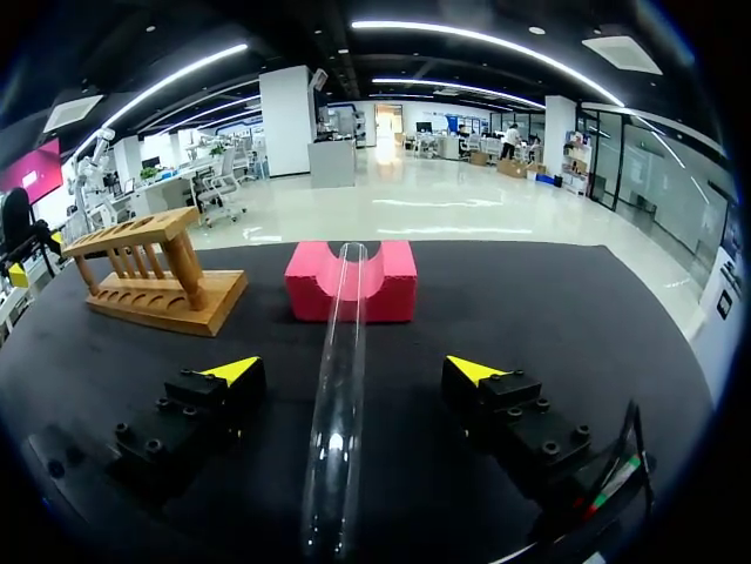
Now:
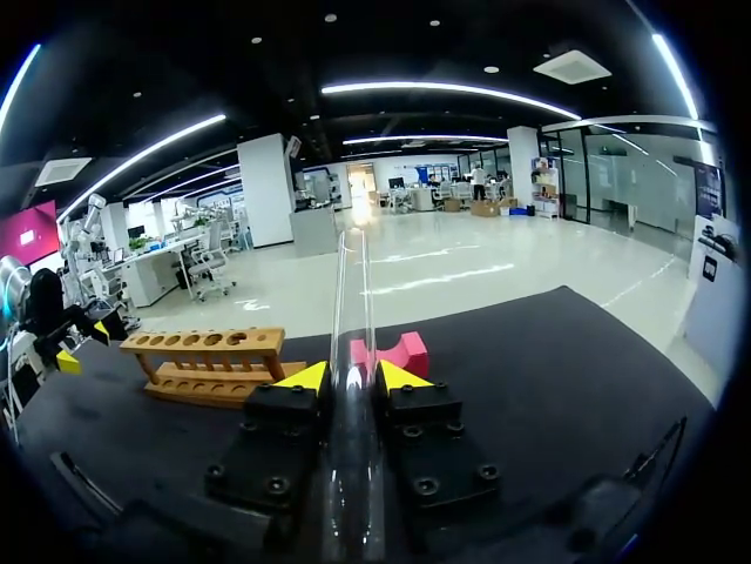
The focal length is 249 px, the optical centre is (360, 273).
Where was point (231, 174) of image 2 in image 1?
[252, 105]
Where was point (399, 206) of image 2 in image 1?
[424, 150]
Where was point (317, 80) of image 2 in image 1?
[347, 13]
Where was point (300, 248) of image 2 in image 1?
[317, 179]
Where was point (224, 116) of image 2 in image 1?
[246, 46]
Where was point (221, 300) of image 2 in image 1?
[229, 226]
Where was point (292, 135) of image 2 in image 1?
[318, 68]
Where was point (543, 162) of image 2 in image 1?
[578, 137]
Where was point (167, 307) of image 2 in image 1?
hidden
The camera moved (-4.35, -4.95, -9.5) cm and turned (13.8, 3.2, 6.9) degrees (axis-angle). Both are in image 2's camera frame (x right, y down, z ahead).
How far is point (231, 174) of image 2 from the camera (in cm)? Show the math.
Match in image 1: (252, 105)
Lens distortion: too large to triangulate
Depth by eye ≈ 504.1 cm
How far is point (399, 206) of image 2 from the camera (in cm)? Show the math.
Match in image 1: (424, 150)
Lens distortion: too large to triangulate
Depth by eye ≈ 572.2 cm
